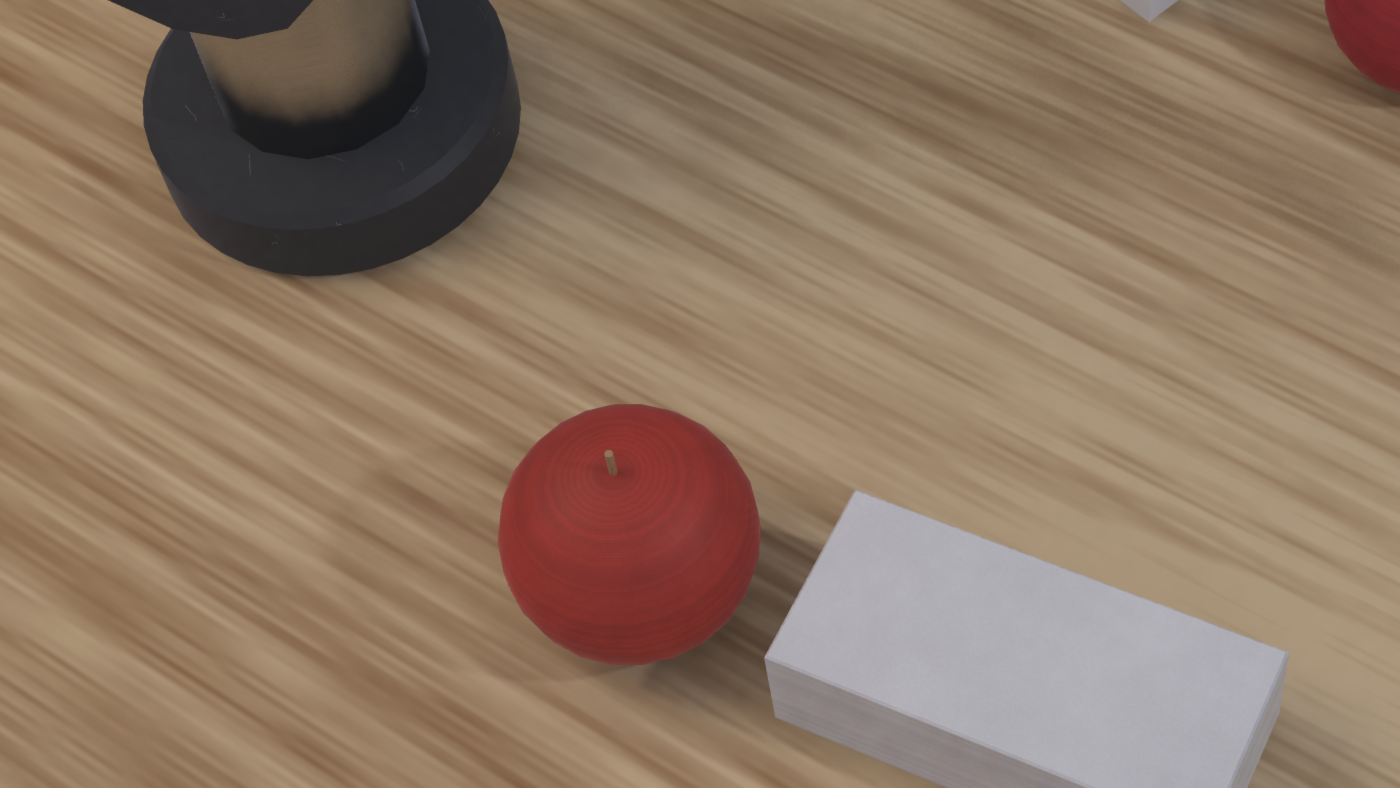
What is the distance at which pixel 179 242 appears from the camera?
0.946 metres

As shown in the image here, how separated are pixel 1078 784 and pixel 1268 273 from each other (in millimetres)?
216

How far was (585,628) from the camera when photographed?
793mm

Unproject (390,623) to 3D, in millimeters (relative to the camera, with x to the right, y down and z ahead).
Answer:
(-98, 72, 853)

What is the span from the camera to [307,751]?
0.832m

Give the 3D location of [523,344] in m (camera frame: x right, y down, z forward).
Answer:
(-0.059, -0.017, 0.906)

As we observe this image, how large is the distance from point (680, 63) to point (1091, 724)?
1.032ft

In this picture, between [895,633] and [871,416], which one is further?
[871,416]

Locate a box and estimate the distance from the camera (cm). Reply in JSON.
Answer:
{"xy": [1012, 666], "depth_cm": 77.7}

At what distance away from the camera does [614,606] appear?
0.785 metres

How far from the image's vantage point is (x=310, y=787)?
82.5cm

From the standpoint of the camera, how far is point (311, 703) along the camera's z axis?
841mm

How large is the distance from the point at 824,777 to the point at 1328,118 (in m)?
0.296

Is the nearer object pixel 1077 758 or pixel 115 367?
pixel 1077 758

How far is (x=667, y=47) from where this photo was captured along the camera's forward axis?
38.19 inches

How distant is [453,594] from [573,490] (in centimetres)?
8.7

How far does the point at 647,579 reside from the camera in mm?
782

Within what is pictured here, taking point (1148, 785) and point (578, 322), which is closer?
point (1148, 785)
